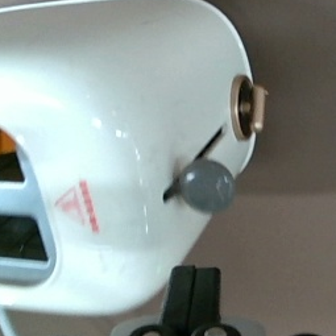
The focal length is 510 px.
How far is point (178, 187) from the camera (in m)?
0.217
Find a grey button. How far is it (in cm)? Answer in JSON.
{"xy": [207, 186], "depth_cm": 20.6}
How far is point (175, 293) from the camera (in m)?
0.135
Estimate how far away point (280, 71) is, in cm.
33.6
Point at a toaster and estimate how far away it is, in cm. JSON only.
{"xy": [70, 136], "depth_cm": 19.9}
